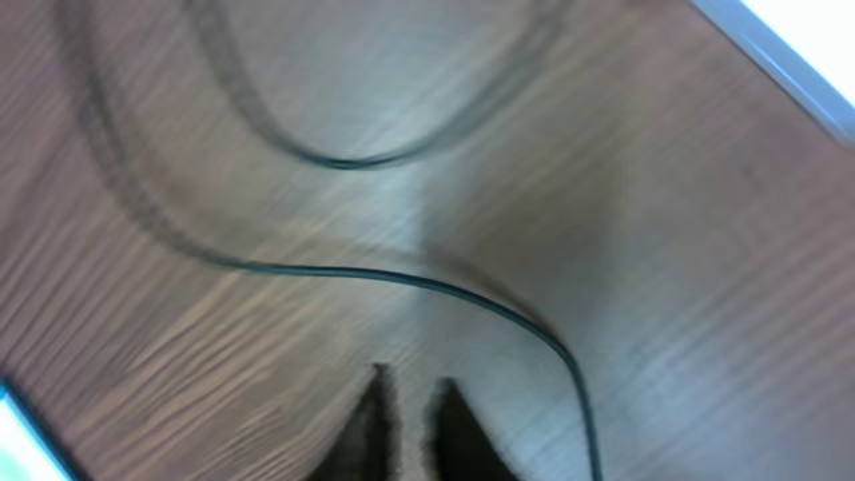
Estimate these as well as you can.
Along the gripper's pointing direction, how far is the fingertip plane from the phone at (34,460)? Report lengths in inches. Use a full sentence. -> Measured along the approach axis, the fingertips are short of the phone at (34,460) by 4.1 inches.
If the gripper were to line up with the phone at (34,460), would it shift left or right? Use a full sentence. -> For alignment with the phone at (34,460), the direction of travel is left.
In its own camera frame, must the tool tip rise or drop to point straight at the phone at (34,460)? Use a full sentence. -> To be aimed dead at the phone at (34,460), I should move in my camera view down.
